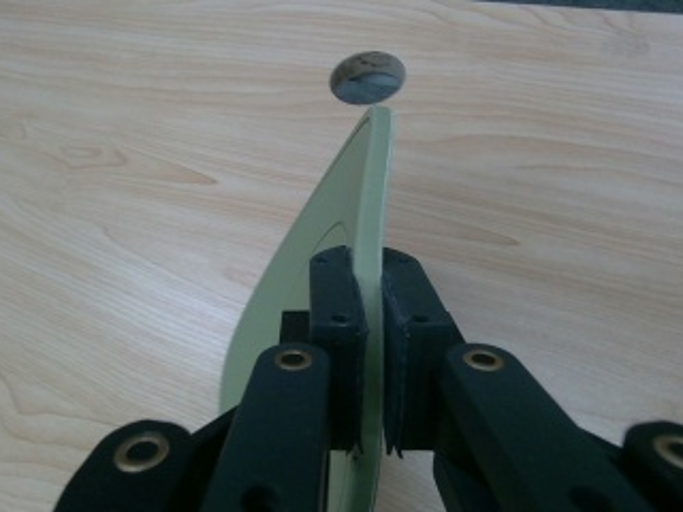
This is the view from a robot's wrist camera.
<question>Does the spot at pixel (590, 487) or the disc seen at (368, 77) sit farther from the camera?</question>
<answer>The disc seen at (368, 77) lies farther out.</answer>
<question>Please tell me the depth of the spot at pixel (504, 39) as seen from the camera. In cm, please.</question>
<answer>Estimated at 30.4 cm.</answer>
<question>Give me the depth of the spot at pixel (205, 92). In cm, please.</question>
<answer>Looks like 32.4 cm.</answer>
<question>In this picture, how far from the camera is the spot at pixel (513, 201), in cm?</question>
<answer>Maybe 24.8 cm.</answer>
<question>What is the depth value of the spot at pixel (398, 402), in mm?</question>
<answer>Maybe 78 mm.</answer>
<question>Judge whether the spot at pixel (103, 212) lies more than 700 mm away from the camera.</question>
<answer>No</answer>
